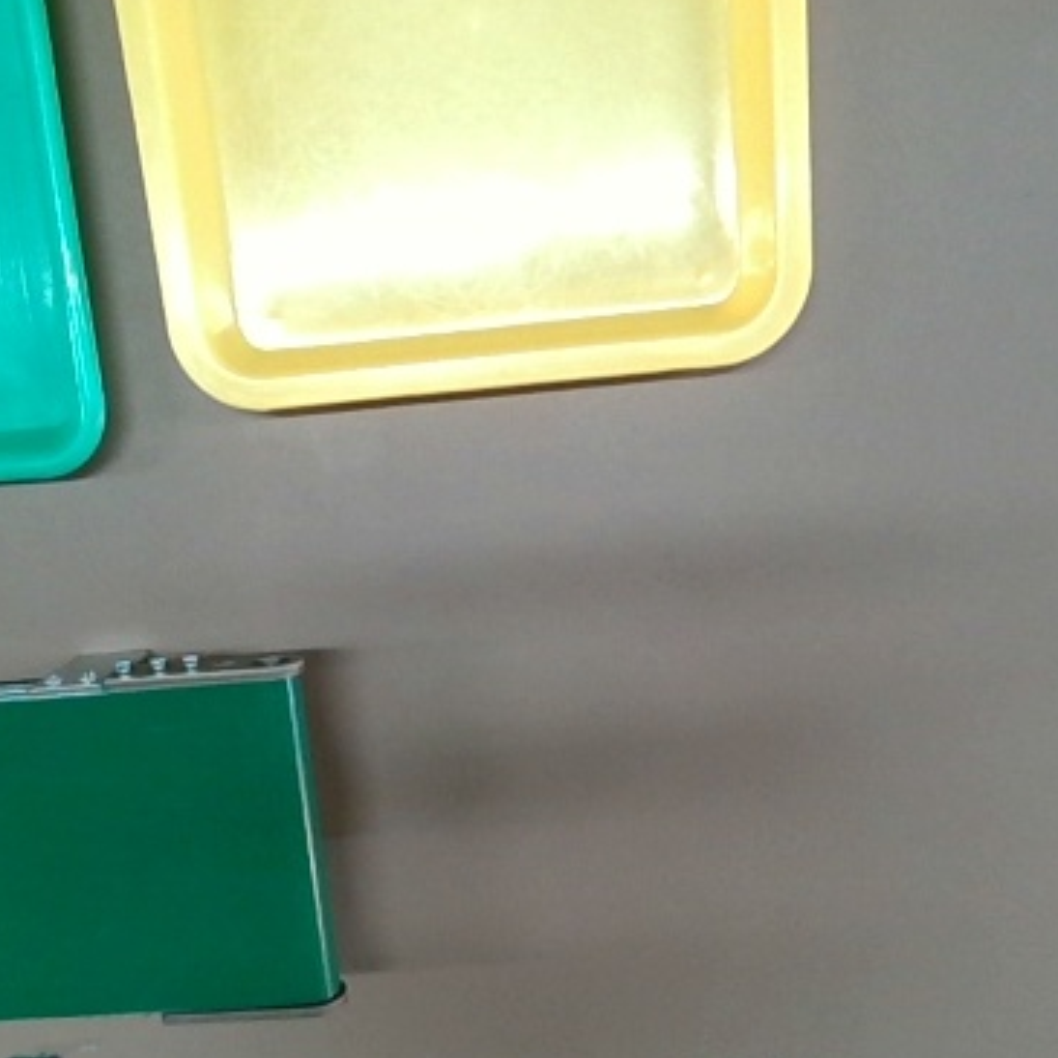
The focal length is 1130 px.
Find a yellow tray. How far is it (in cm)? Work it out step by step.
Pixel: (424, 189)
Endpoints: (149, 197), (807, 197)
Size in pixels = 807 - 149 = 658 px
Actual size: about 26.5 cm
Distance from the camera = focal length * actual size / size in pixels = 1130 * 26.5 / 658 = 45.5 cm
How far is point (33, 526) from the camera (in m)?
0.52
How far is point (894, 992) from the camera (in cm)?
56.2
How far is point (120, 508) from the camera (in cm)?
51.4
